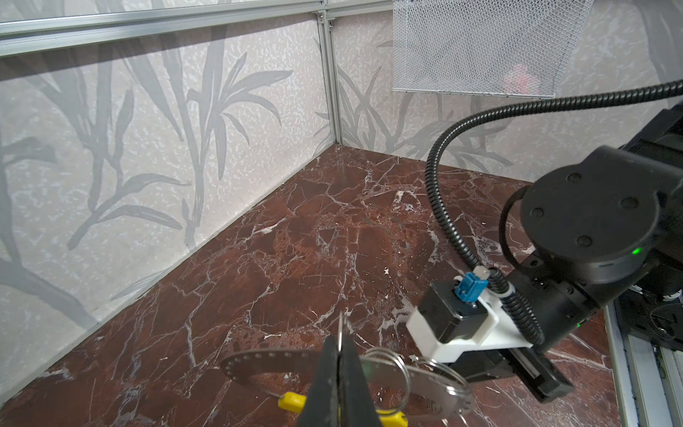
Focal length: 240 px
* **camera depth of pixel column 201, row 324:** 40.9 cm
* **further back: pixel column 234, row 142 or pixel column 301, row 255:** Pixel column 234, row 142
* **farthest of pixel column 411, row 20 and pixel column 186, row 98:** Pixel column 411, row 20
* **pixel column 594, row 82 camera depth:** 50.4 cm
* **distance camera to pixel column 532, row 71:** 48.7 cm
